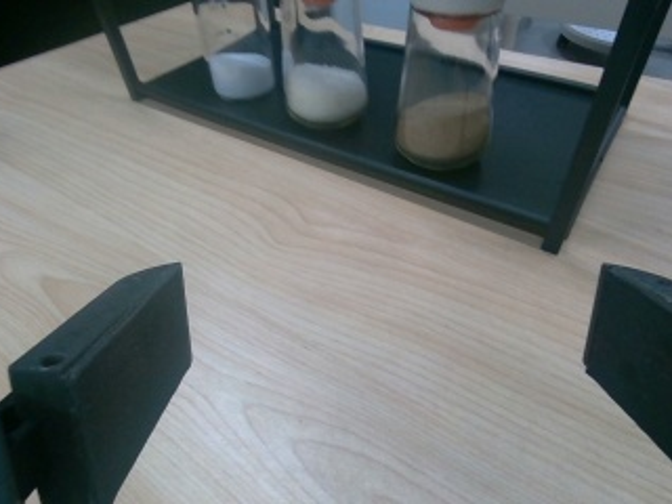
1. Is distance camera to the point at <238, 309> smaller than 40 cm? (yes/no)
Yes.
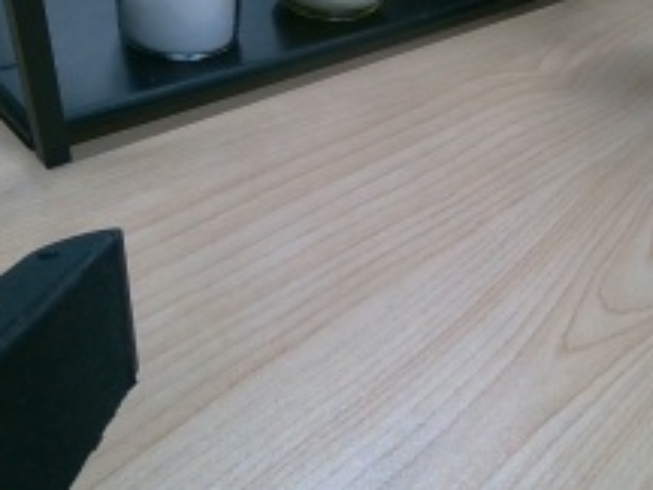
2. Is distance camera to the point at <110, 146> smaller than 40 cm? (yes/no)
Yes.
